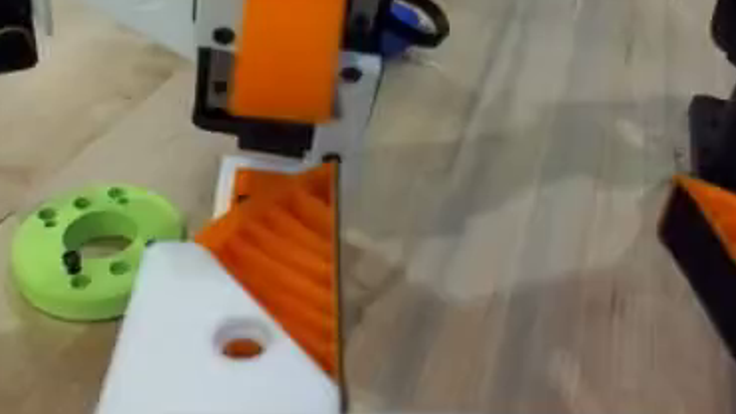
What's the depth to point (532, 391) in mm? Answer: 355
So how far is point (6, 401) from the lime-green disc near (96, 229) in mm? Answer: 105
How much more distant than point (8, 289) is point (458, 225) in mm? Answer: 76
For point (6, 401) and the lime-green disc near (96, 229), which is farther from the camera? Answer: lime-green disc near (96, 229)
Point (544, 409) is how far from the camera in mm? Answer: 348
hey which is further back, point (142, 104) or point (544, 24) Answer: point (544, 24)
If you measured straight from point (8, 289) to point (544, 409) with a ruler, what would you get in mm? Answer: 272
